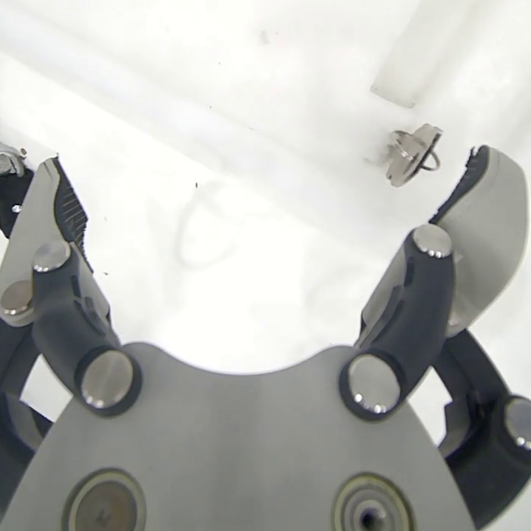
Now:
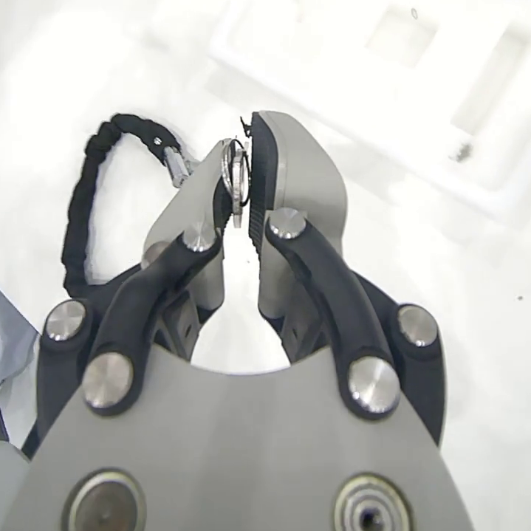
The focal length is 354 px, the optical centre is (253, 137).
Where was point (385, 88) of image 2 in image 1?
[239, 20]
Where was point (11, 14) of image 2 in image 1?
out of view
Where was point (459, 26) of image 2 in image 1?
out of view
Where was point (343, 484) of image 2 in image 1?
on the gripper
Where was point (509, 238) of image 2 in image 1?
hidden
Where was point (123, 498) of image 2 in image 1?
on the gripper
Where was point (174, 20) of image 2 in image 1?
out of view
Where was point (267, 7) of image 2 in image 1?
out of view
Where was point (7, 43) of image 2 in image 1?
out of view
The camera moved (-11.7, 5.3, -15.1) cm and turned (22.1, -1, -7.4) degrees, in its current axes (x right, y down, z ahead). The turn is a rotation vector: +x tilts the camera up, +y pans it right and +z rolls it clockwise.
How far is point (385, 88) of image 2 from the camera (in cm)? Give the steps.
In image 1: (239, 20)
Lens distortion: small
Corrected for the turn = (239, 20) rotated by (-22.1, 1, 7.4) degrees = (252, 160)
Disparity in x = 252 - 385 = -133 px
Pixels from centre = 252 - 253 = -1 px
Depth = (focal length · move right - pixels from centre · move ahead) / disparity = (354 · (-11.7) - (-1) · (-15.1)) / (-133) = (-4141.8 - 15.1) / (-133) = -4156.9 / (-133) = 31.3 cm
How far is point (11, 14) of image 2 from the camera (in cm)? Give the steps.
In image 1: out of view, so can't triangulate
Depth by eye ≈ 48.0 cm
